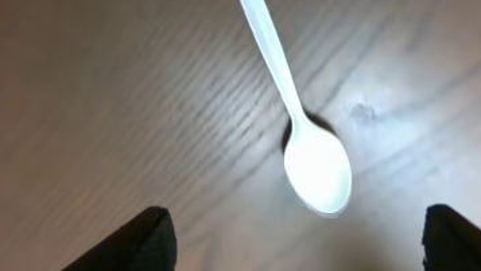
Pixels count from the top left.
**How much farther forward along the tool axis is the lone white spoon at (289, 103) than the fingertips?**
0.151 meters from the fingertips.

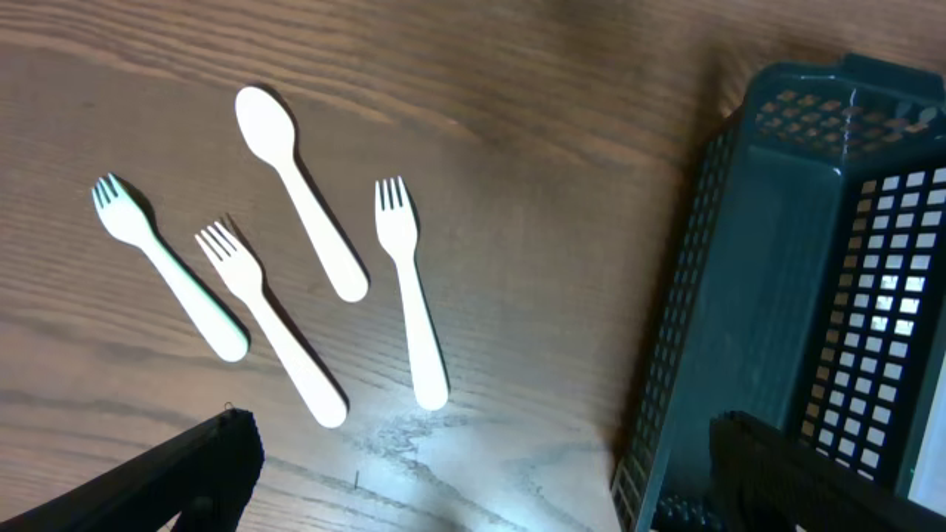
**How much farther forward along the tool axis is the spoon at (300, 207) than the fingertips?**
0.242 meters from the fingertips.

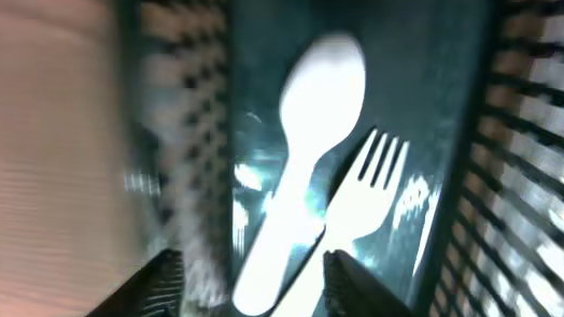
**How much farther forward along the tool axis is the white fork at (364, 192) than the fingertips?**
0.074 meters from the fingertips.

